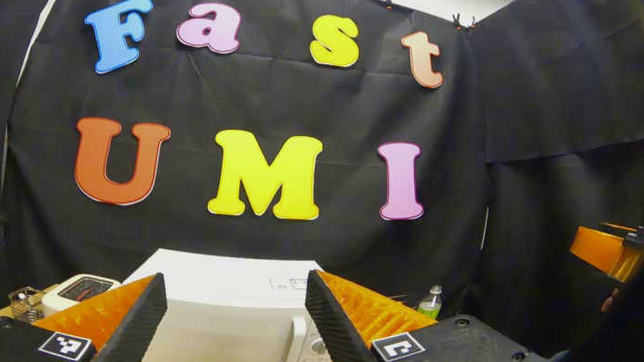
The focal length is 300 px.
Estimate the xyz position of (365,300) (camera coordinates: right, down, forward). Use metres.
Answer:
(0.023, 0.063, 0.126)

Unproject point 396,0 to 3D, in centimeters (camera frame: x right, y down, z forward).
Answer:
(47.0, -103.0, 124.9)

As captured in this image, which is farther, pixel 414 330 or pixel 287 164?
pixel 287 164

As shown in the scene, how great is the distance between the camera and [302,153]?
949 millimetres

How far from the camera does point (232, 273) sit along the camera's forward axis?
0.601 metres

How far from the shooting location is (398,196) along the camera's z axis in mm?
1003

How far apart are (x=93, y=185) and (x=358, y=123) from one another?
918 mm

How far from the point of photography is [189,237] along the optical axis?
83.1 centimetres

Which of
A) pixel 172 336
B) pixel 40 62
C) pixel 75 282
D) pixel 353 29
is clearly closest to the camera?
pixel 172 336

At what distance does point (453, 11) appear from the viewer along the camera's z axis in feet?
4.433

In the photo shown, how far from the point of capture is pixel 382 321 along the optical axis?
0.352ft

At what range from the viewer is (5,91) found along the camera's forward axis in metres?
0.488

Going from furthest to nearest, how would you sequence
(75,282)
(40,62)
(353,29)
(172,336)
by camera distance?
(353,29) > (40,62) > (75,282) > (172,336)

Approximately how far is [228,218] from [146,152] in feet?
1.160

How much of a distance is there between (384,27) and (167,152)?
1.034 metres

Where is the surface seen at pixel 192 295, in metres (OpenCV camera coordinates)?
(-0.206, 0.232, 0.438)

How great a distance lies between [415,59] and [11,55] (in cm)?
154.5

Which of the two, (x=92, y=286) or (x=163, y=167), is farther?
(x=163, y=167)

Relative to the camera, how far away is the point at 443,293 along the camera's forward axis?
3.484 ft

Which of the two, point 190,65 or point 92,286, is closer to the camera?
point 92,286

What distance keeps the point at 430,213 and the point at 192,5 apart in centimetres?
126.0

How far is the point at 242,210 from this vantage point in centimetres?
88.7

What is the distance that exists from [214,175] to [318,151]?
34.8 cm
